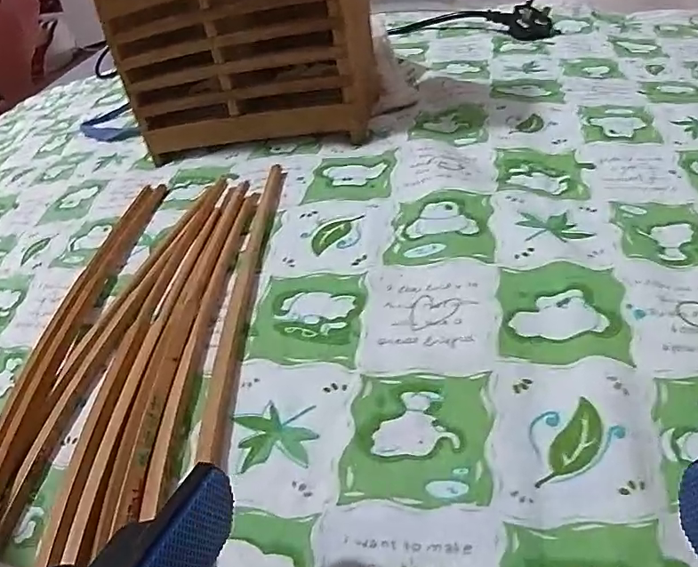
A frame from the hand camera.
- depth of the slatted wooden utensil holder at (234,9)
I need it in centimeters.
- 25.5 cm
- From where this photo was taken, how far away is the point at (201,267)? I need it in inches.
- 9.0 in
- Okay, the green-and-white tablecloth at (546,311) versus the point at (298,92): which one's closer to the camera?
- The green-and-white tablecloth at (546,311)
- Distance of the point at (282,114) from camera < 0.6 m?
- Yes
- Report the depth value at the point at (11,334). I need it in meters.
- 0.232 m
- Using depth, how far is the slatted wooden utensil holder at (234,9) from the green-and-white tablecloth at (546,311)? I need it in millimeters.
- 215 mm
